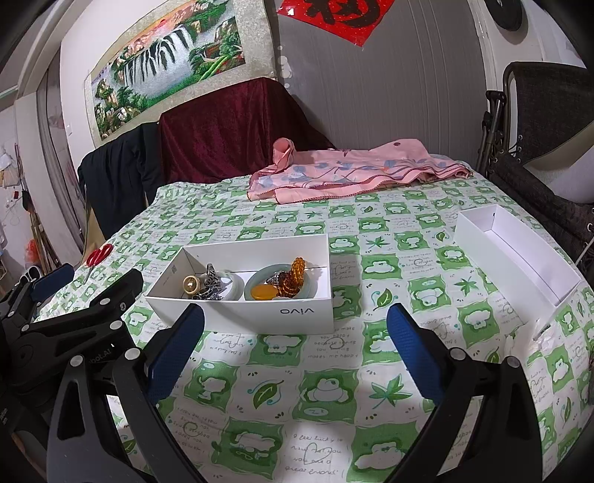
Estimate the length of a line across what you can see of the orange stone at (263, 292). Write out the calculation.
Real span ≈ 2.9 cm
Endpoints: (250, 292), (278, 292)
Span in pixels = 278 − 250 = 28 px
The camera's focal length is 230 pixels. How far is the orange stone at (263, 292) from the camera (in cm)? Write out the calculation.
Distance = focal length × real span ÷ span in pixels = 230 × 2.9 ÷ 28 = 23.8 cm
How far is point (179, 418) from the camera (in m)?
0.126
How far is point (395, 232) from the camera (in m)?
0.295
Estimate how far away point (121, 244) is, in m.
0.427
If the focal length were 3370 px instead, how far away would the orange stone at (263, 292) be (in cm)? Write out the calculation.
Distance = focal length × real span ÷ span in pixels = 3370 × 2.9 ÷ 28 = 349.0 cm
